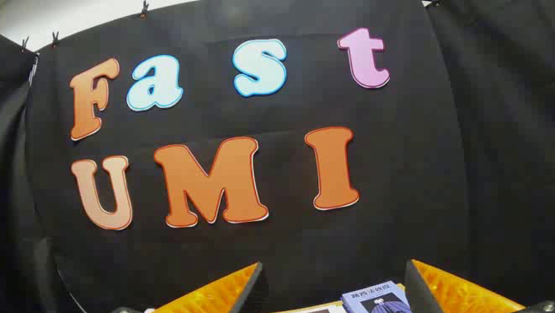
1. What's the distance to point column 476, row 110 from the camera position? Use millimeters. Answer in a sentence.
The depth is 820mm.
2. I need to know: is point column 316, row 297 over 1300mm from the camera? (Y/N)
N
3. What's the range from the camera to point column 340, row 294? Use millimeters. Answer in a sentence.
It's roughly 835mm from the lens.
